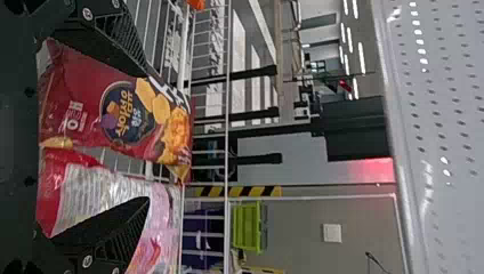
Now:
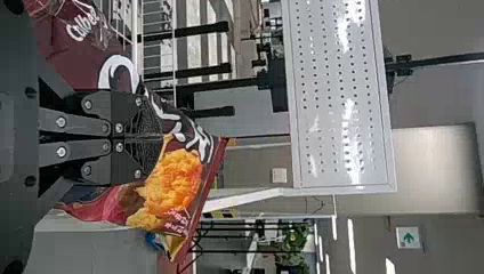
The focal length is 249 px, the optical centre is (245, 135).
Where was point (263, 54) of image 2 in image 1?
[304, 95]
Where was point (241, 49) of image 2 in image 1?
[283, 91]
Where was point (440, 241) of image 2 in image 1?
out of view
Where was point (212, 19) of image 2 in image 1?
[256, 65]
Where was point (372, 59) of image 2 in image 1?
out of view
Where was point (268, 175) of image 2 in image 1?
[319, 232]
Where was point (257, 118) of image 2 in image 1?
[305, 165]
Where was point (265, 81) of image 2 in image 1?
[319, 127]
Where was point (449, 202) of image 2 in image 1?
out of view
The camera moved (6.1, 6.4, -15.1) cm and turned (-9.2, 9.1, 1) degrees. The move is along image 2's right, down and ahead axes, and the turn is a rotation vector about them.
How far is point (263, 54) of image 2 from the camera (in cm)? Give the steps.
Match in image 1: (304, 95)
Lens distortion: small
Corrected for the turn = (304, 95) rotated by (9.2, -9.1, -1) degrees = (264, 53)
Shift in x = 264 − 263 = 1 px, too small to triangulate
Depth by eye ≈ 959.9 cm
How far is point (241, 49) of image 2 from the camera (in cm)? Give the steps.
Match in image 1: (283, 91)
Lens distortion: small
Corrected for the turn = (283, 91) rotated by (9.2, -9.1, -1) degrees = (243, 49)
Shift in x = 243 − 241 = 2 px, too small to triangulate
Depth by eye ≈ 706.5 cm
